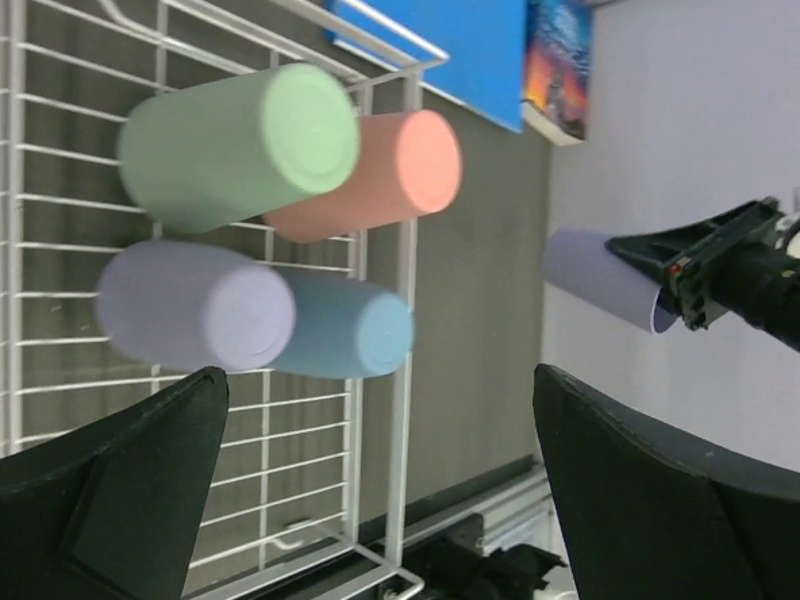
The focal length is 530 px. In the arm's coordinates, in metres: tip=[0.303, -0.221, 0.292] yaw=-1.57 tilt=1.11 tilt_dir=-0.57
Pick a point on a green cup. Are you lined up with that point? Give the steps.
Green cup: at (230, 150)
Going straight down, the gripper lands at: (71, 335)
Gap right in the image ≈ 0.024 m
Gap up in the image ≈ 0.092 m
Image right, in the arm's axes = (cos(yaw), sin(yaw)) = (cos(-1.57), sin(-1.57)) = (0.001, -1.000)
Image up, in the arm's axes = (-sin(yaw), cos(yaw)) = (1.000, 0.001)
Move = gap right × image right + gap up × image up = 0.024 × (0.001, -1.000) + 0.092 × (1.000, 0.001) = (0.092, -0.024) m
New position = tip + move = (0.303, -0.221) + (0.092, -0.024) = (0.395, -0.245) m
Distance to move = √(0.092² + (-0.024)²) = 0.095 m
Lined up (within 0.02 m)? 0.095 ≥ 0.02, so no
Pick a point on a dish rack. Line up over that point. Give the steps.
Dish rack: at (80, 52)
Going straight down, the gripper lands at: (71, 335)
Gap right in the image ≈ 0.004 m
Gap up in the image ≈ 0.180 m
Image right, in the arm's axes = (cos(yaw), sin(yaw)) = (cos(-1.57), sin(-1.57)) = (0.001, -1.000)
Image up, in the arm's axes = (-sin(yaw), cos(yaw)) = (1.000, 0.001)
Move = gap right × image right + gap up × image up = 0.004 × (0.001, -1.000) + 0.180 × (1.000, 0.001) = (0.180, -0.004) m
New position = tip + move = (0.303, -0.221) + (0.180, -0.004) = (0.483, -0.225) m
Distance to move = √(0.180² + (-0.004)²) = 0.180 m
Already lined up (within 0.02 m)? 0.180 ≥ 0.02, so no
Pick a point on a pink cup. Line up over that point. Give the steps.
Pink cup: at (404, 177)
Going straight down, the gripper lands at: (71, 335)
Gap right in the image ≈ 0.121 m
Gap up in the image ≈ 0.091 m
Image right, in the arm's axes = (cos(yaw), sin(yaw)) = (cos(-1.57), sin(-1.57)) = (0.001, -1.000)
Image up, in the arm's axes = (-sin(yaw), cos(yaw)) = (1.000, 0.001)
Move = gap right × image right + gap up × image up = 0.121 × (0.001, -1.000) + 0.091 × (1.000, 0.001) = (0.091, -0.121) m
New position = tip + move = (0.303, -0.221) + (0.091, -0.121) = (0.394, -0.342) m
Distance to move = √(0.091² + (-0.121)²) = 0.151 m
Already lined up (within 0.02 m)? 0.151 ≥ 0.02, so no
